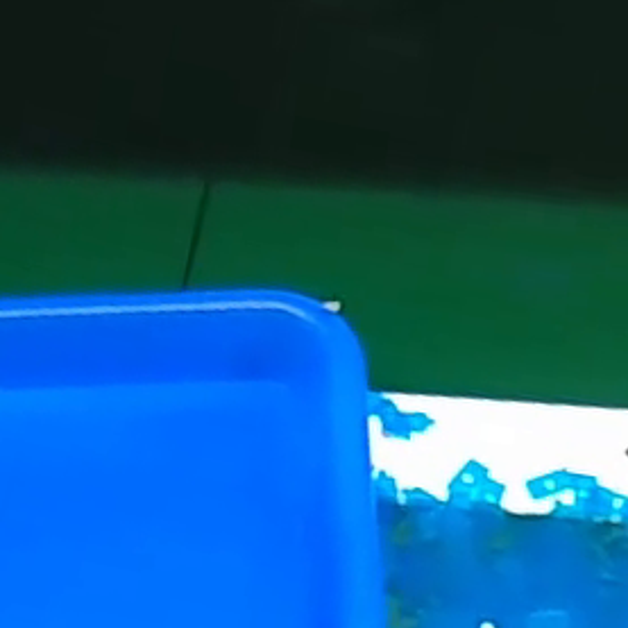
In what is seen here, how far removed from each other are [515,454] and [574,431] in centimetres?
2.1

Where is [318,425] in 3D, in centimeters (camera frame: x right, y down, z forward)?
(0.1, 3.3, 38.8)

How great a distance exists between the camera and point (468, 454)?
410 millimetres

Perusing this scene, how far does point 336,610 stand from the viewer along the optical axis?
1.171ft

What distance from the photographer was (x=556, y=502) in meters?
0.398

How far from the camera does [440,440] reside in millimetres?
414

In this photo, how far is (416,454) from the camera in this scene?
1.349ft

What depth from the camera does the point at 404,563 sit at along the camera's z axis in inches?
15.21

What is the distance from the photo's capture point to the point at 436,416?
42.0 cm

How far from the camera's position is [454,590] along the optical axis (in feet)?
1.250

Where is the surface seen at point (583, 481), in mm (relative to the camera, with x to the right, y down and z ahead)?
(83, 51, 402)

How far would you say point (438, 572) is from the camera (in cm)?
38.5

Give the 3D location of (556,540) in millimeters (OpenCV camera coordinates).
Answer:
(72, 67, 392)

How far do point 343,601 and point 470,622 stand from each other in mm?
42

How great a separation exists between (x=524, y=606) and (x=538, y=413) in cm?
6.7
